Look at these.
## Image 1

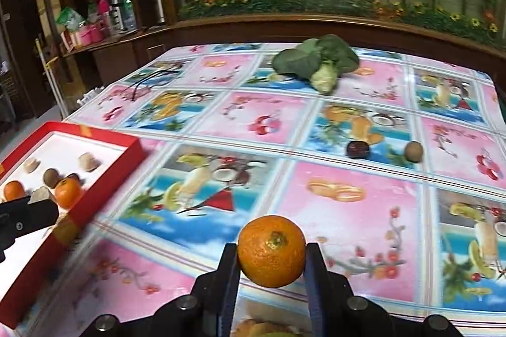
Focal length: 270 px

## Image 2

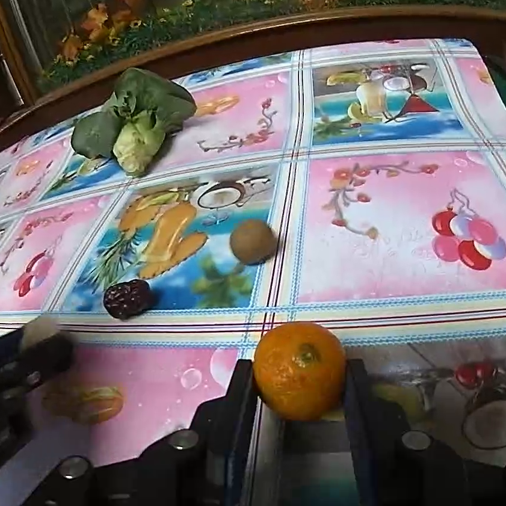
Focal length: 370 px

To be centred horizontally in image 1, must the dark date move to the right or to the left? left
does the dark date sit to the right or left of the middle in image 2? left
